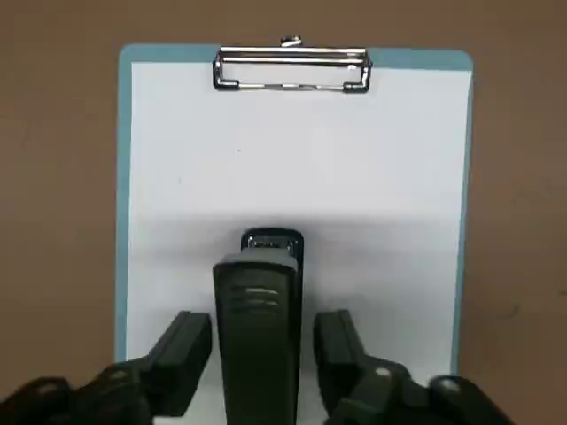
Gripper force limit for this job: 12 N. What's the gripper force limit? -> 12 N
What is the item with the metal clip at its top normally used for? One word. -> Writing
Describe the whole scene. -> A blue clipboard holding blank white paper lies on a brown surface, with its silver clip at the top. A black and grey stapler is over the lower part of the paper, between two dark gripper fingers.
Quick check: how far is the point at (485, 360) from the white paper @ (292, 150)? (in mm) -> 182
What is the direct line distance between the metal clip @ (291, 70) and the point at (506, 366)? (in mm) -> 231
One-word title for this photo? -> Stapler
